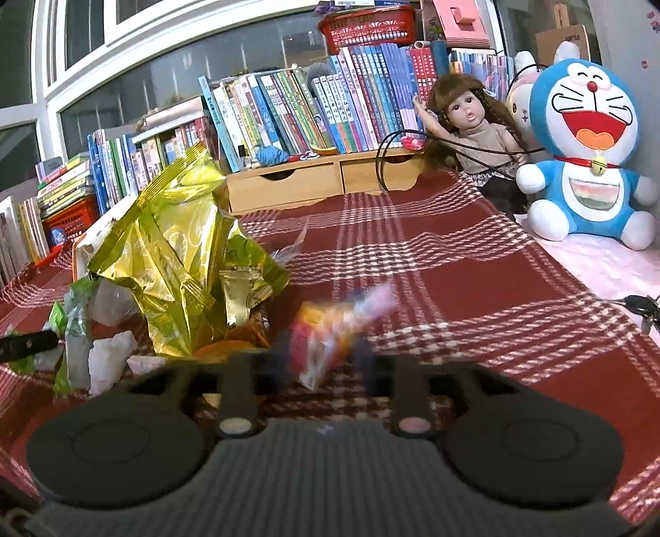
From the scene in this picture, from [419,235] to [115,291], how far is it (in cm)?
32.8

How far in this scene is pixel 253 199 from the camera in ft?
2.050

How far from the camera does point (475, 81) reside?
41.4 cm

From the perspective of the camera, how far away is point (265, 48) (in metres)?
0.732

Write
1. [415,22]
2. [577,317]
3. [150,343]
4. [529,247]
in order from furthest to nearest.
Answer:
[415,22]
[529,247]
[150,343]
[577,317]

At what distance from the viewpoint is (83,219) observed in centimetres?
61.0

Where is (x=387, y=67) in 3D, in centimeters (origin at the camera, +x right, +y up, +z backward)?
(12.6, 40.8, -53.8)

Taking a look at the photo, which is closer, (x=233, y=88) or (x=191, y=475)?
(x=191, y=475)

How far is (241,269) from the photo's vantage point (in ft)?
0.680

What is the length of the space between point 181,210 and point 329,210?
13.17 inches

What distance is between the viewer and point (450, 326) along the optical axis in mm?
209

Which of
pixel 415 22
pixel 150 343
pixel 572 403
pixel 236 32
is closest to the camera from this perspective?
pixel 572 403

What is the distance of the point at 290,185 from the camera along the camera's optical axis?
24.12 inches

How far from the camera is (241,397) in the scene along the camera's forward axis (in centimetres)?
6.6

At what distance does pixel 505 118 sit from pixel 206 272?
520 millimetres

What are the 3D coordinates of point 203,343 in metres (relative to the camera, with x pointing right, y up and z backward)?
(-0.081, -0.052, -0.187)

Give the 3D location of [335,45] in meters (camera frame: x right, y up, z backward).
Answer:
(0.020, 0.480, -0.552)

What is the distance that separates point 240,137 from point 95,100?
28.33 inches

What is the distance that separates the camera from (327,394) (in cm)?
17.5

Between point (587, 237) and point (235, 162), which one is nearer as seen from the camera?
point (587, 237)

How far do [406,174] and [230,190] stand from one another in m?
0.368

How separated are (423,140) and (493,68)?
22.2 centimetres
